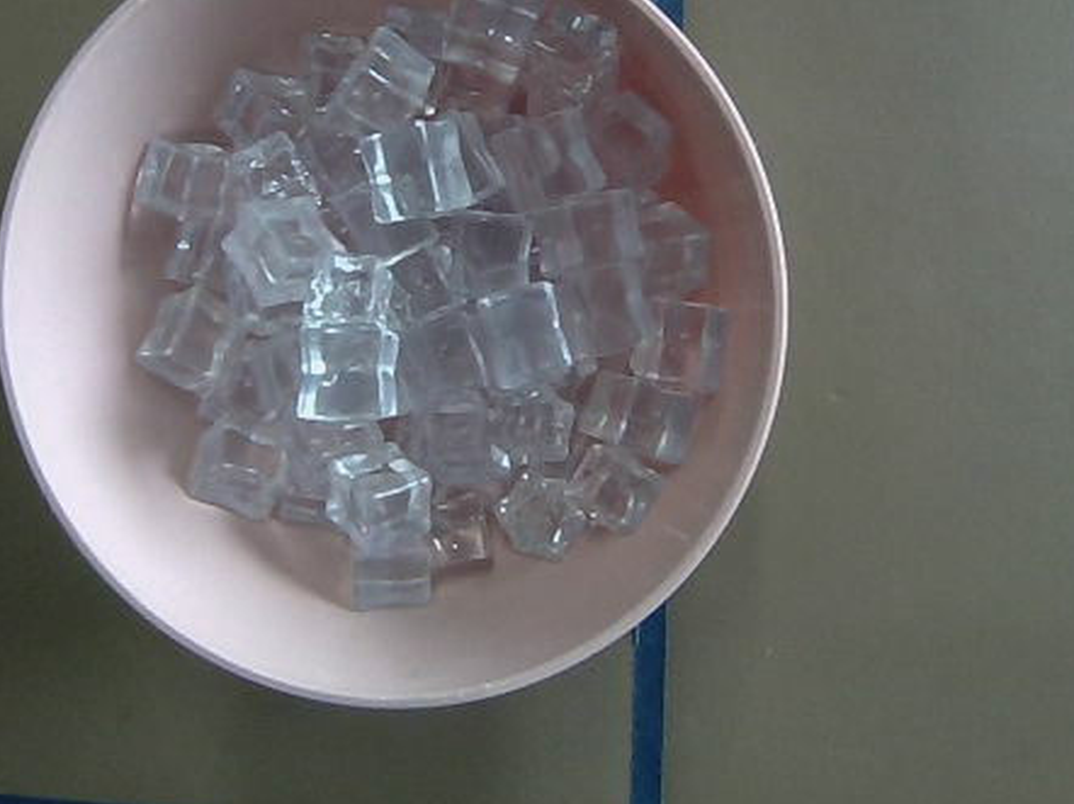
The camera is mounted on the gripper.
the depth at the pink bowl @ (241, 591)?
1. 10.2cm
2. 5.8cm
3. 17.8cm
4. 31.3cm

4

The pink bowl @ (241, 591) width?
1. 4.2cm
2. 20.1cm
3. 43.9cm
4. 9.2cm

2

